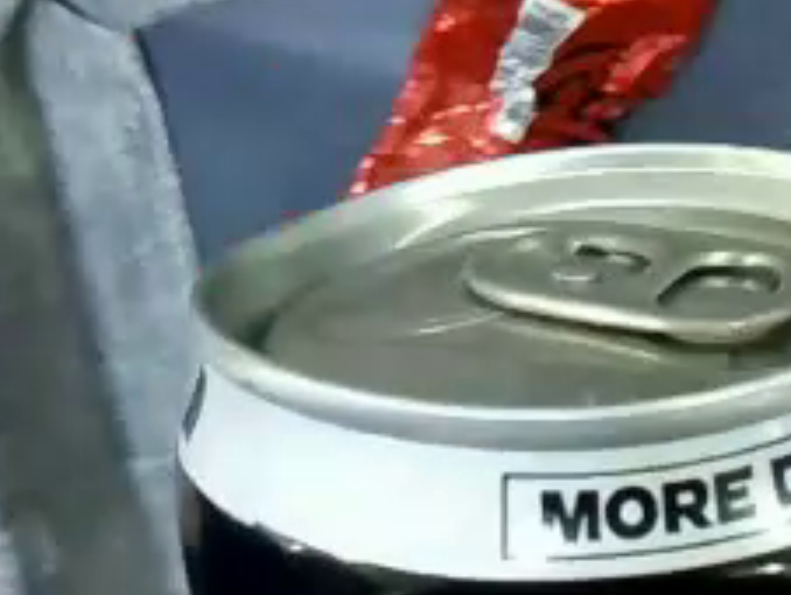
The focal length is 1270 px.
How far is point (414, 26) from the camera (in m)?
0.285
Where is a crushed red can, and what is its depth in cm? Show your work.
Pixel: (575, 8)
Endpoints: (428, 24), (632, 106)
Size in pixels = sqrt((632 - 428)**2 + (106 - 24)**2) = 220 px
Real size ~ 4.6 cm
Depth = focal length * real size / size in pixels = 1270 * 4.6 / 220 = 26.6 cm
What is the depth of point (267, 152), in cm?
29.5
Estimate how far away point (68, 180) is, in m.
0.295
